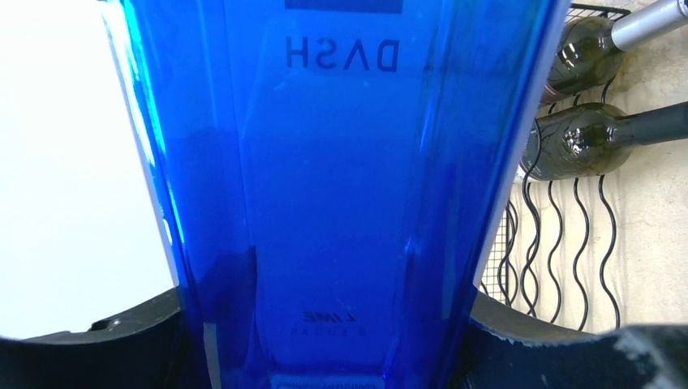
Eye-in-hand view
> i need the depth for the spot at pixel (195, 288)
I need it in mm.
The spot at pixel (195, 288) sits about 74 mm away.
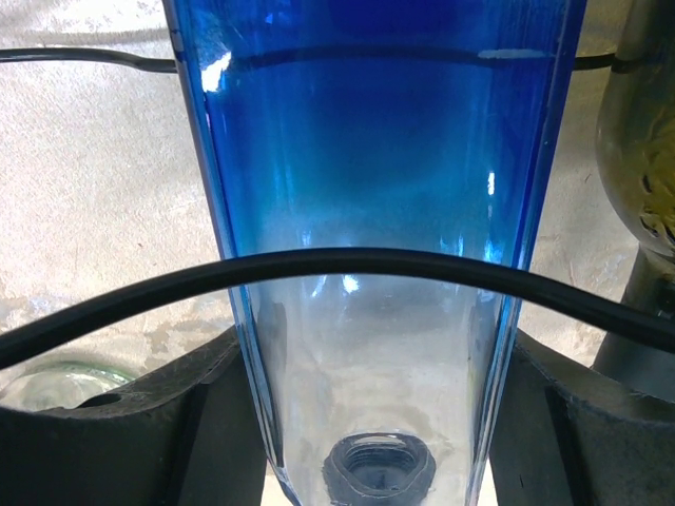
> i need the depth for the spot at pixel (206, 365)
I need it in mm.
The spot at pixel (206, 365) sits about 102 mm away.
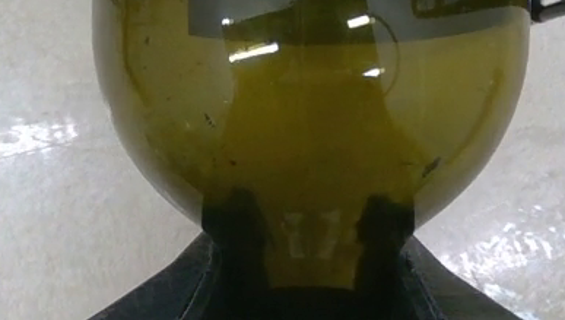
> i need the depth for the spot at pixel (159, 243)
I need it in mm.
The spot at pixel (159, 243) sits about 189 mm away.
